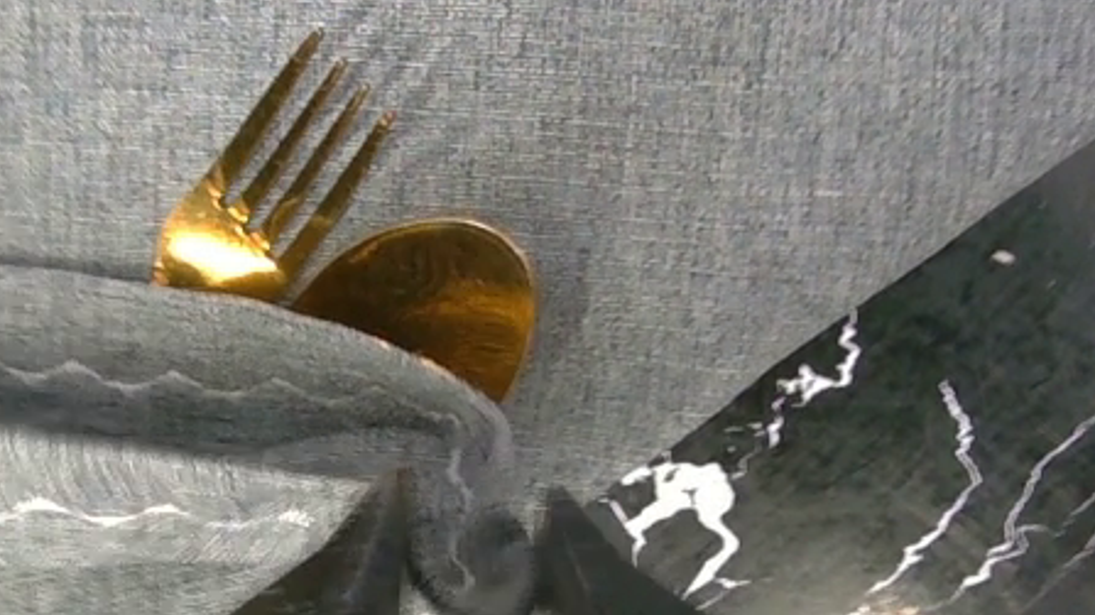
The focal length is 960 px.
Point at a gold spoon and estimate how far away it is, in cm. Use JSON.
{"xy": [439, 285], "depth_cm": 18.7}
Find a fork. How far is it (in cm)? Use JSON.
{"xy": [216, 243], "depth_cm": 19.2}
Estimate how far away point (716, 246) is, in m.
0.18
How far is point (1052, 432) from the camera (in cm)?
18.1
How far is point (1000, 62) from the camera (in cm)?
16.8
